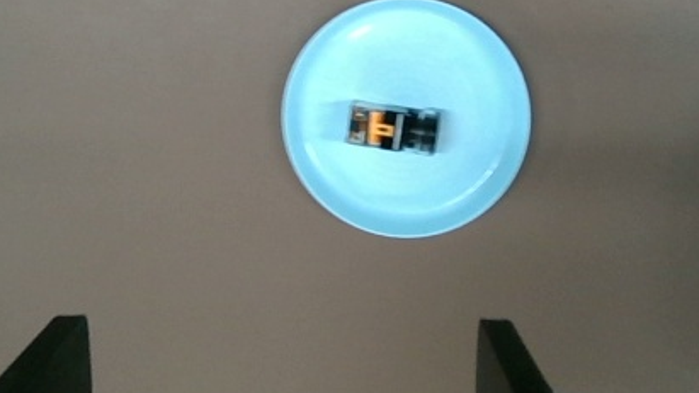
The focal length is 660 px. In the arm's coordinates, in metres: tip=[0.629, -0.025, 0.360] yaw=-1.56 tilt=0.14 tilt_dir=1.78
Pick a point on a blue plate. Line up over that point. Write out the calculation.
Blue plate: at (405, 51)
Spot straight below the gripper: (373, 138)
Error right in the image ≈ 0.024 m
Error up in the image ≈ 0.062 m
Image right, in the arm's axes = (cos(yaw), sin(yaw)) = (cos(-1.56), sin(-1.56)) = (0.011, -1.000)
Image up, in the arm's axes = (-sin(yaw), cos(yaw)) = (1.000, 0.011)
Move = error right · image right + error up · image up = 0.024 · (0.011, -1.000) + 0.062 · (1.000, 0.011) = (0.062, -0.023) m
New position = tip + move = (0.629, -0.025) + (0.062, -0.023) = (0.691, -0.048) m
Length of the move = √(0.062² + (-0.023)²) = 0.066 m
Lined up before the move (within 0.02 m)? 0.066 ≥ 0.02, so no
